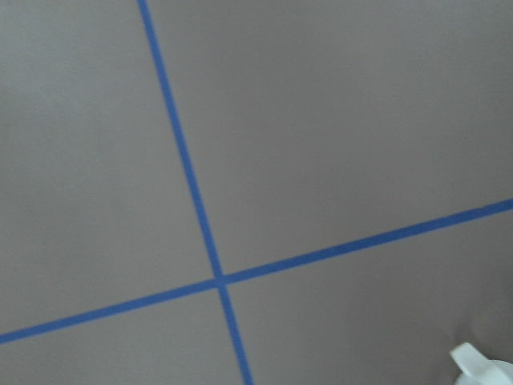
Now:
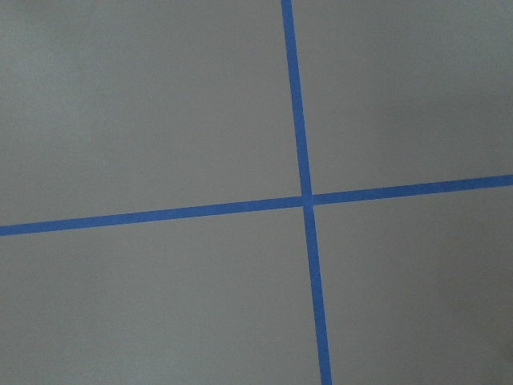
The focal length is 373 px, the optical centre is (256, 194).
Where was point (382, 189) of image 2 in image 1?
[284, 261]
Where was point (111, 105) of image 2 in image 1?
[37, 222]
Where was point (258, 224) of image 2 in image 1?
[180, 309]
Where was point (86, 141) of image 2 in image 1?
[22, 258]
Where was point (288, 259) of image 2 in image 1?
[212, 337]
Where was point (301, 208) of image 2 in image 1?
[216, 289]
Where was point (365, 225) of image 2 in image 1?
[275, 296]
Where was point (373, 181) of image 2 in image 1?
[275, 255]
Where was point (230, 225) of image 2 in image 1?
[156, 314]
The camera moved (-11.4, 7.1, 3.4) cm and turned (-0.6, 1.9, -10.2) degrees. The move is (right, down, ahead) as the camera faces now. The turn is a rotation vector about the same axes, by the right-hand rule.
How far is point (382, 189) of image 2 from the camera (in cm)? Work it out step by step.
Match in image 1: (284, 261)
Lens distortion: small
Without the rotation = (284, 261) rotated by (0.6, -1.9, 10.2) degrees = (260, 260)
Disparity in x = 260 − 382 = -122 px
Pixels from centre = 260 − 256 = 4 px
Depth = (focal length × move right − pixels from centre × move ahead) ÷ disparity = (373 × (-11.4) − 4 × 3.4) ÷ (-122) = (-4252.2 − 13.6) ÷ (-122) = -4265.8 ÷ (-122) = 35.0 cm
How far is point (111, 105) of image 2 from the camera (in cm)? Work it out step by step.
Match in image 1: (37, 222)
Lens distortion: small
Without the rotation = (37, 222) rotated by (0.6, -1.9, 10.2) degrees = (19, 178)
Disparity in x = 19 − 111 = -92 px
Pixels from centre = 19 − 256 = -237 px
Depth = (focal length × move right − pixels from centre × move ahead) ÷ disparity = (373 × (-11.4) − (-237) × 3.4) ÷ (-92) = (-4252.2 − (-805.8)) ÷ (-92) = -3446.4 ÷ (-92) = 37.5 cm
